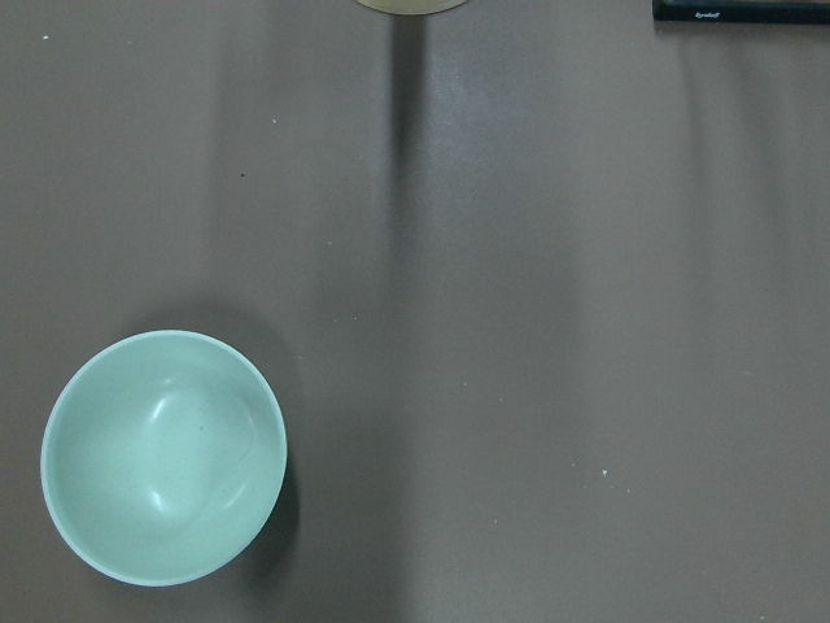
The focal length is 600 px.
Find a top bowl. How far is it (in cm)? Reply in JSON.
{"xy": [162, 454], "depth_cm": 37.3}
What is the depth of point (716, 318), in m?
0.385
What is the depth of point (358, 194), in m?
0.405
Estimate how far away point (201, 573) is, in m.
0.314
